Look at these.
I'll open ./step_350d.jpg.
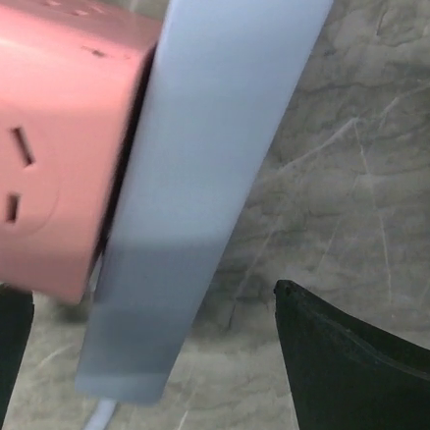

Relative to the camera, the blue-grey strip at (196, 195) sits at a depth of 9 centimeters.
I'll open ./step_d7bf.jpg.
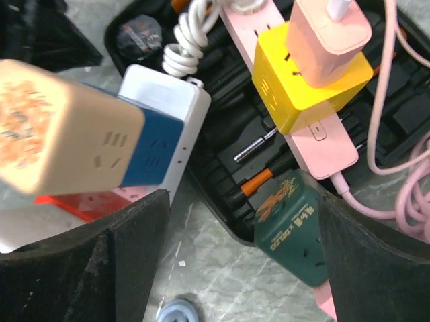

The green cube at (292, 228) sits 6 centimeters from the gripper's fingertips.
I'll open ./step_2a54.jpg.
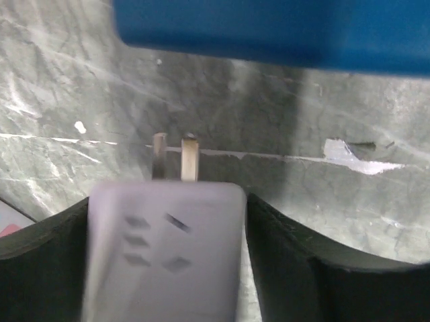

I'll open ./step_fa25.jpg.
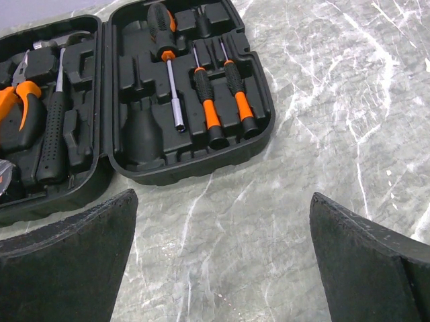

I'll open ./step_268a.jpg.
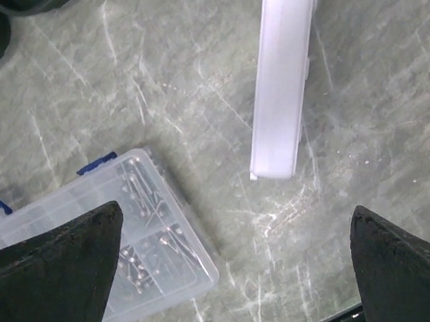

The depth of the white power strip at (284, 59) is 23 centimeters.
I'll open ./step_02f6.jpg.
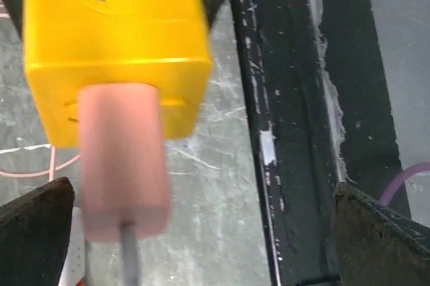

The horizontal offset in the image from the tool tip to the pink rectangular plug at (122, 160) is 2 centimeters to the left.
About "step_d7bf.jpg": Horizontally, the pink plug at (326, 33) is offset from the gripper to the right.
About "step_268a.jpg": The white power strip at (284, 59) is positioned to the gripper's right.
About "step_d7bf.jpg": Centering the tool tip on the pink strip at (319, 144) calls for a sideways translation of 6 centimeters to the right.
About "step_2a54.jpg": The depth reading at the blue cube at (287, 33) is 5 centimeters.
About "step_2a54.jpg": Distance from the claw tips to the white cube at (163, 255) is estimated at 4 centimeters.
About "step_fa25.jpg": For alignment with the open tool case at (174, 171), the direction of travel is left.
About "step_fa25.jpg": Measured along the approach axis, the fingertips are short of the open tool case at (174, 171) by 6 centimeters.
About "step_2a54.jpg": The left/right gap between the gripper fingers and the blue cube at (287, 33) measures 2 centimeters to the right.
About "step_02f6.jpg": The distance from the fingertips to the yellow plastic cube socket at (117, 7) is 7 centimeters.
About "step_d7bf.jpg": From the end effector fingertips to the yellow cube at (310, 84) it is 8 centimeters.
